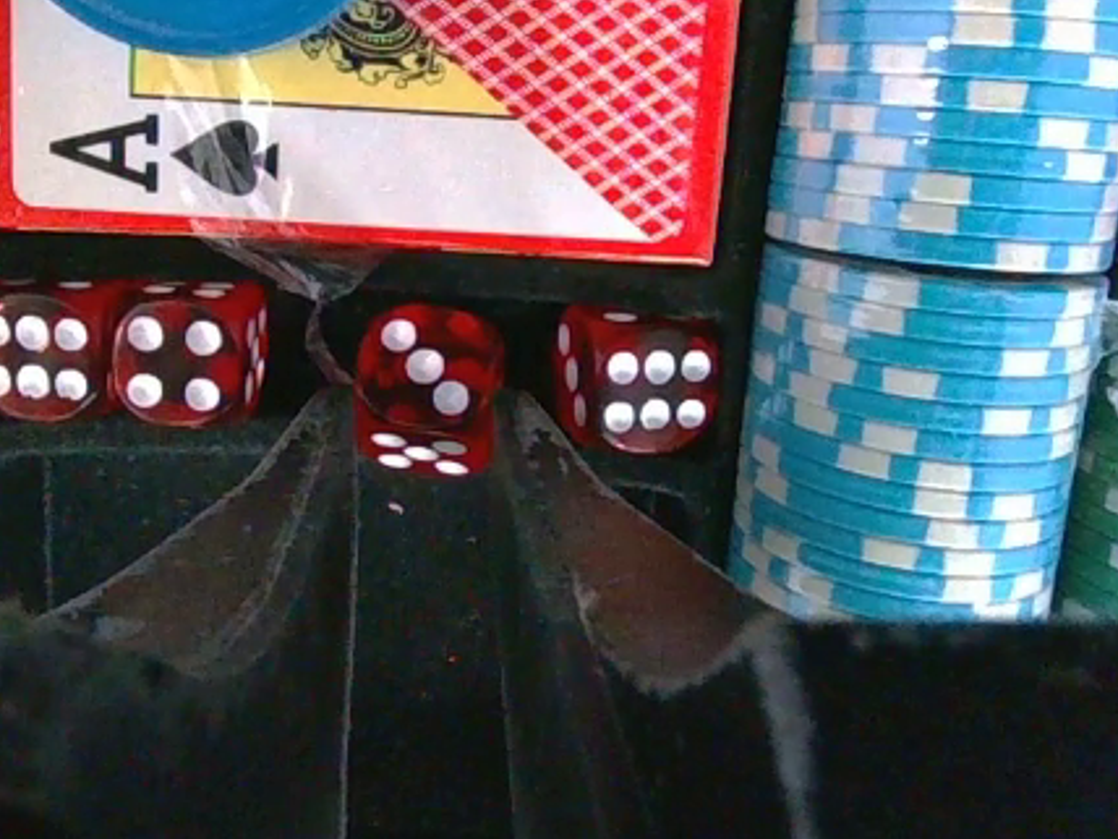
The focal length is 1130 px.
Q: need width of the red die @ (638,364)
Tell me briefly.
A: Approximately 21 mm.
